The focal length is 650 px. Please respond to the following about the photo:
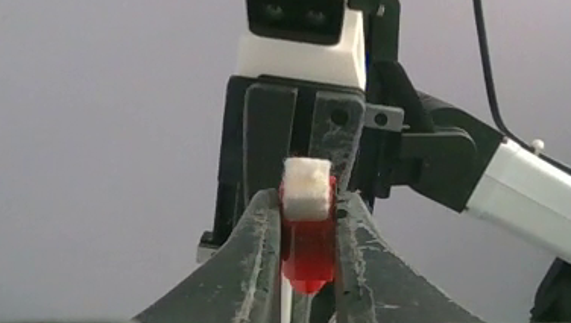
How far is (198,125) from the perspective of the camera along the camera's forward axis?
791 millimetres

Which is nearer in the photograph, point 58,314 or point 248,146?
point 248,146

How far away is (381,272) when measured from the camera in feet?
0.32

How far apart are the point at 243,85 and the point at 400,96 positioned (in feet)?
0.41

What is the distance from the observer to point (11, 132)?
2.621 feet

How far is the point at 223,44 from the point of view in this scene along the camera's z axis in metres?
0.77

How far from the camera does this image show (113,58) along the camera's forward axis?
777 millimetres

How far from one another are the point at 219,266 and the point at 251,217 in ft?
0.09

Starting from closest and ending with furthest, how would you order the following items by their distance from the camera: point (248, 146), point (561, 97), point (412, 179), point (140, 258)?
point (248, 146) < point (412, 179) < point (561, 97) < point (140, 258)

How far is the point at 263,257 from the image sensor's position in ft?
0.35

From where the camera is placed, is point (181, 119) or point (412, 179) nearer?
point (412, 179)

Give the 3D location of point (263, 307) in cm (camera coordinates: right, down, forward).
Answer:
(-0.3, 2.0, 8.9)

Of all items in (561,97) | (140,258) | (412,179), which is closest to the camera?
(412,179)

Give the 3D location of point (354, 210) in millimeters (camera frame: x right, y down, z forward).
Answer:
(14, 10, 131)

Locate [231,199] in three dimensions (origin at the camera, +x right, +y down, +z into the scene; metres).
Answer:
(-0.024, 0.017, 0.301)

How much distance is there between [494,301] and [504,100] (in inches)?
9.97

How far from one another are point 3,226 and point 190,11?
353 mm

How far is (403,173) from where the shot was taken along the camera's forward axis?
1.221 feet

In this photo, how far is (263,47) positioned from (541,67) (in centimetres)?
58.4

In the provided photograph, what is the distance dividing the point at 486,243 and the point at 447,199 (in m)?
0.45

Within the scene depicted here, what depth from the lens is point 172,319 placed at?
0.267ft

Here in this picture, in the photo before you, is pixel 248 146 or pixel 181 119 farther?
pixel 181 119

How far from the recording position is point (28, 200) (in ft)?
2.68
